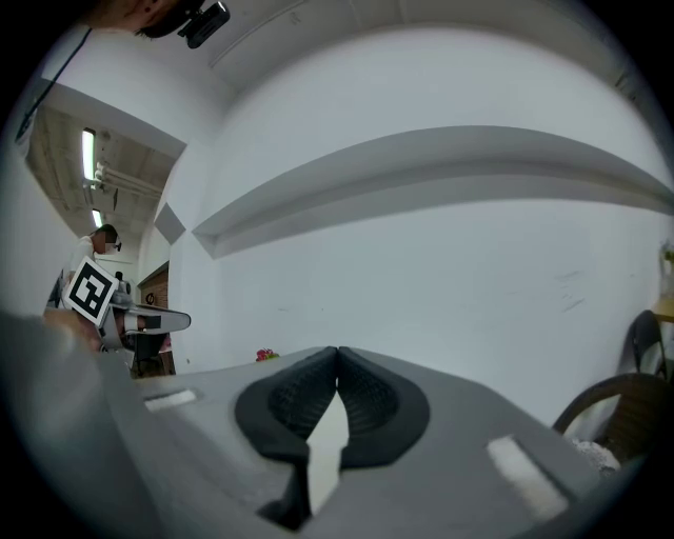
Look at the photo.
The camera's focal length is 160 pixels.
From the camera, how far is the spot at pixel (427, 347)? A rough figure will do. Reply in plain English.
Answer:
The camera is 0.40 meters from the spot at pixel (427, 347).
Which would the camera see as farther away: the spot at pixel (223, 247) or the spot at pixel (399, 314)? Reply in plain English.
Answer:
Farther: the spot at pixel (223, 247)
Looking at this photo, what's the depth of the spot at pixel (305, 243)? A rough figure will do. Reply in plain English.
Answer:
I'd estimate 0.60 meters.
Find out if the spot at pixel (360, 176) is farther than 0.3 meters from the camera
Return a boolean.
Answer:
True
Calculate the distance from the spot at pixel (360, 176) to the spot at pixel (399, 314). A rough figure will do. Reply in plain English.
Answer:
Looks like 0.48 meters.
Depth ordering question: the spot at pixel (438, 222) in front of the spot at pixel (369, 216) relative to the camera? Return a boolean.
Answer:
True
